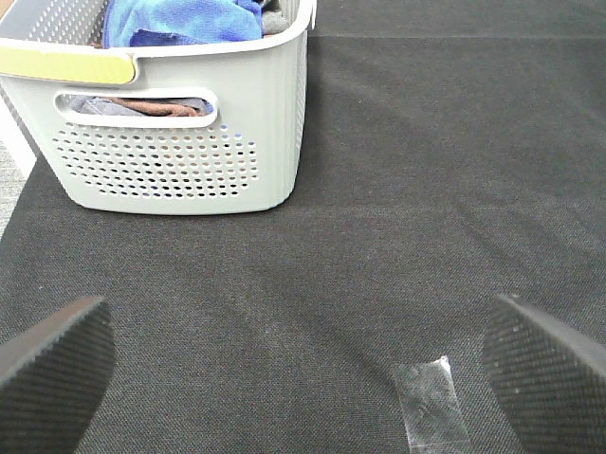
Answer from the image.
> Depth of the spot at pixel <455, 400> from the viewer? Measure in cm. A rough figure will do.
Around 36 cm
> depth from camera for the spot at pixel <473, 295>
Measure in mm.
Around 411 mm
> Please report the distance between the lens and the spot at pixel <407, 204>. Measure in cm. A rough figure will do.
Around 48 cm
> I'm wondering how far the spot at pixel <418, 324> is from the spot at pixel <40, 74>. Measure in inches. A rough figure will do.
Around 13 in
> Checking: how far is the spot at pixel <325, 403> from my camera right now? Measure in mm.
Around 354 mm
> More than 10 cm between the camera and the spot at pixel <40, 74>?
Yes
